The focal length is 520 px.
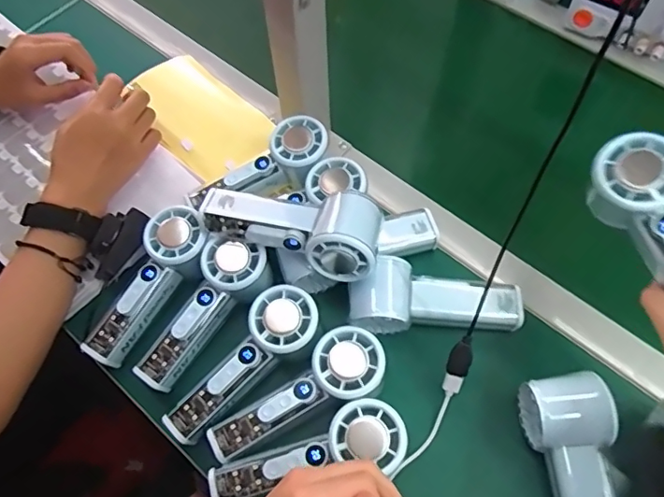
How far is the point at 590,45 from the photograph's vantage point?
64.6cm

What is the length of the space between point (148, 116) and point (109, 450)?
0.746 meters

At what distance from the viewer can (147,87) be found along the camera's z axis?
61.7 cm

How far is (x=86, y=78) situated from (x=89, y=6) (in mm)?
244

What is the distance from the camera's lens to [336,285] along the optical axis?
50.2cm

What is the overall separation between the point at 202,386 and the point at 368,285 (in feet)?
0.528

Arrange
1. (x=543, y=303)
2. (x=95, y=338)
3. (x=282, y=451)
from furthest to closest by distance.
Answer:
1. (x=543, y=303)
2. (x=95, y=338)
3. (x=282, y=451)

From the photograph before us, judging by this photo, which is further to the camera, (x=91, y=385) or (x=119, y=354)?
(x=91, y=385)

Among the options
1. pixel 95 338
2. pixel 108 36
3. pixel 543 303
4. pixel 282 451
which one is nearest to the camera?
pixel 282 451

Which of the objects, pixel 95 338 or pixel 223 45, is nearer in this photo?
pixel 95 338

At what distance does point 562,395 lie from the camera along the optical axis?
406 millimetres

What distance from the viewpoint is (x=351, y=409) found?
0.398m

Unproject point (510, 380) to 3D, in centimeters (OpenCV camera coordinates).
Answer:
(15.6, 11.6, 45.7)

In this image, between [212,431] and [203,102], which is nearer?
[212,431]

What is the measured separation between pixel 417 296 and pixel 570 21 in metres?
0.435

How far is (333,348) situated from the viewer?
0.418 m

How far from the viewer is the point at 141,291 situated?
1.527 ft

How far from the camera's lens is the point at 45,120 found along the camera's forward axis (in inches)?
23.65

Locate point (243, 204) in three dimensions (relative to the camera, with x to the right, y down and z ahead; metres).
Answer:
(-0.076, -0.038, 0.450)

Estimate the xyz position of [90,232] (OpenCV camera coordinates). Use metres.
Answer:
(-0.225, -0.015, 0.485)

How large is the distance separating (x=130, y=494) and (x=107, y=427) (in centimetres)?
16.0

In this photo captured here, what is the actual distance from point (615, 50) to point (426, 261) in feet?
1.219

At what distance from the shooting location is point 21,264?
0.465 metres
